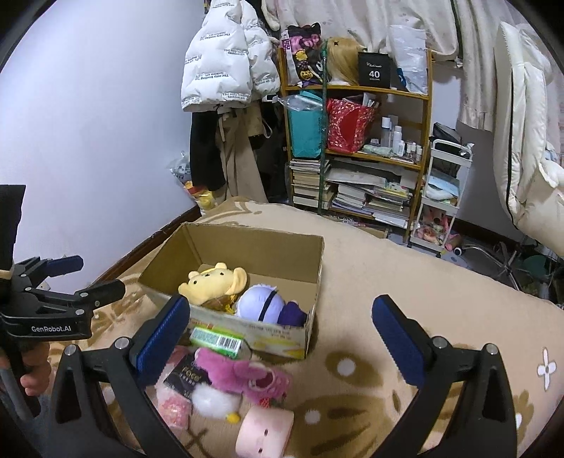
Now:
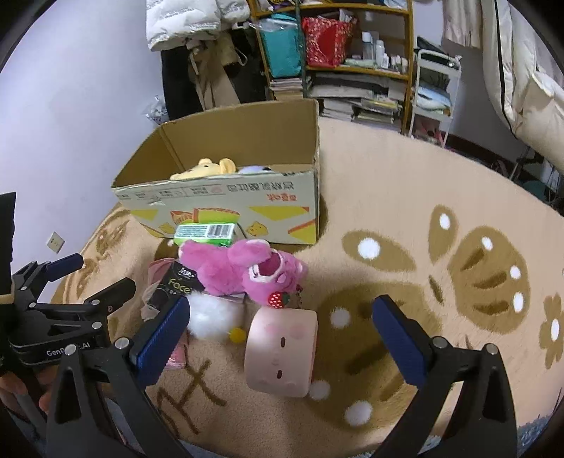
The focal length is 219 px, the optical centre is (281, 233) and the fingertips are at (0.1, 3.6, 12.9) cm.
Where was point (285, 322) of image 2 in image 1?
[270, 419]
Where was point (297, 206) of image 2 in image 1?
[291, 342]
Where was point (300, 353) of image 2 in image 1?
[277, 440]
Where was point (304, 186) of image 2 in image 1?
[297, 335]
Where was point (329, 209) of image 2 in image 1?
[319, 330]
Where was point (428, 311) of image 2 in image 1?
[385, 418]
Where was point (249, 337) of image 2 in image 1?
[242, 425]
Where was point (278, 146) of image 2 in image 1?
[286, 266]
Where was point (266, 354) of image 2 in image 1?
[252, 438]
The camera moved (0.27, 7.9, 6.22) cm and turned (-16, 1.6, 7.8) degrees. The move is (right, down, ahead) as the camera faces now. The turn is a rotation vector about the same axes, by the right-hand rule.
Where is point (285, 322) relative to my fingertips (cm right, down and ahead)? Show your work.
In image 1: (270, 419)
Lens distortion: too large to triangulate
Depth by eye: about 16.0 cm
Right of the camera: about 0.4 cm
Down from the camera: about 6.9 cm
Offset = (right, down, depth) - fingertips = (0.4, 6.9, 16.0) - (0.1, 3.6, 12.9) = (0.3, 3.3, 3.1) cm
Between the fingers? no
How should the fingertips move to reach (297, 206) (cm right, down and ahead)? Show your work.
In image 1: (291, 342)
Lens distortion: too large to triangulate
Depth by eye: about 19.4 cm
Right of the camera = (x - centre x) * depth / focal length = (297 - 281) * 19.4 / 219 = 1.4 cm
Down from the camera = (y - centre y) * depth / focal length = (206 - 233) * 19.4 / 219 = -2.4 cm
Offset = (right, down, depth) - fingertips = (1.4, -2.4, 19.4) - (0.1, 3.6, 12.9) = (1.3, -6.0, 6.5) cm
Between the fingers? no
